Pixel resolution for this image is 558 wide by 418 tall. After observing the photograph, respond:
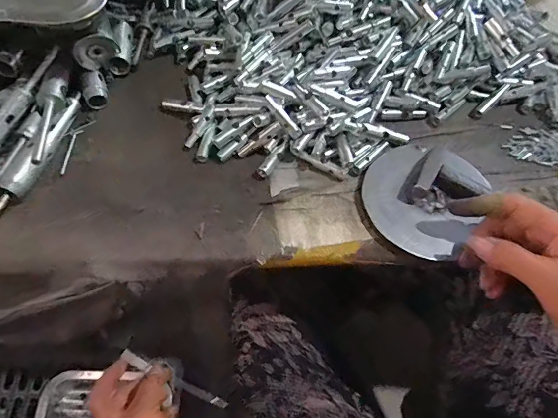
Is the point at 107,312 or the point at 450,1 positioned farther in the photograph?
the point at 107,312

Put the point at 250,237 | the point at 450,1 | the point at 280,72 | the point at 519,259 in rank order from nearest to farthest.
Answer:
the point at 519,259
the point at 250,237
the point at 280,72
the point at 450,1

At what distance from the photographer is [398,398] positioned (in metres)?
0.862

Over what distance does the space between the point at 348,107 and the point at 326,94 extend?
0.025 m

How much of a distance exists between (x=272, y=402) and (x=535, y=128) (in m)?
0.426

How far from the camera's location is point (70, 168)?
388 millimetres

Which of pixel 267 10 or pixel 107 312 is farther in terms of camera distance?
pixel 107 312

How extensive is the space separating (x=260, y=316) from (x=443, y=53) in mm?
373

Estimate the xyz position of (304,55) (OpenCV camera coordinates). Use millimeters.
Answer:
(28, -169, 436)

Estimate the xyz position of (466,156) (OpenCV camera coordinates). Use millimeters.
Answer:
(196, -55, 415)

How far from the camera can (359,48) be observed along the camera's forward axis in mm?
440

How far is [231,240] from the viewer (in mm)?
359

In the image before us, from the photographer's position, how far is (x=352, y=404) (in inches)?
18.02

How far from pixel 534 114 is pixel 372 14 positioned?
0.221m

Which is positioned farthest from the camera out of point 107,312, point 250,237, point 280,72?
point 107,312

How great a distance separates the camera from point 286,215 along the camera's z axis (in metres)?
0.372

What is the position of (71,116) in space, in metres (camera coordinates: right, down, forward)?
(-0.215, -0.096, 0.411)

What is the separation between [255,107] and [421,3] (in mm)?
218

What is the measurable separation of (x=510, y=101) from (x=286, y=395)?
424 mm

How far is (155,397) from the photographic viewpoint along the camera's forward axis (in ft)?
1.318

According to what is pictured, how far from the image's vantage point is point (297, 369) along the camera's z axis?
448 millimetres

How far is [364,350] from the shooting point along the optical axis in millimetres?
915

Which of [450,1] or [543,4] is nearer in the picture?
[450,1]
